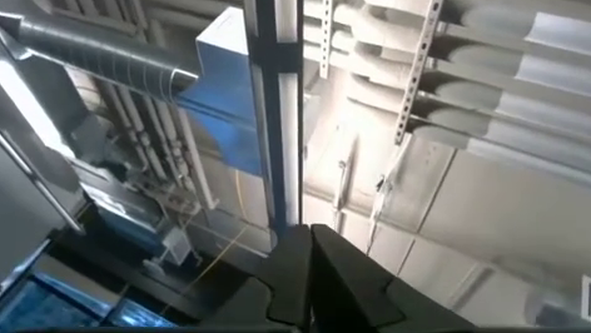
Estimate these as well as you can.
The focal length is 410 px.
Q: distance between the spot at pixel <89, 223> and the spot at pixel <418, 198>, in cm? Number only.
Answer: 432.5
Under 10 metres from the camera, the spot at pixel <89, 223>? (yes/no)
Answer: Yes.
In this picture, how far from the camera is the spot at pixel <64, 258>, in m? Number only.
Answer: 4.984
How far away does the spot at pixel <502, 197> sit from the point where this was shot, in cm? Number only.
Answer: 242.6
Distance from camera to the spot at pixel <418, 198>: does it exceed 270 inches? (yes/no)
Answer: No.
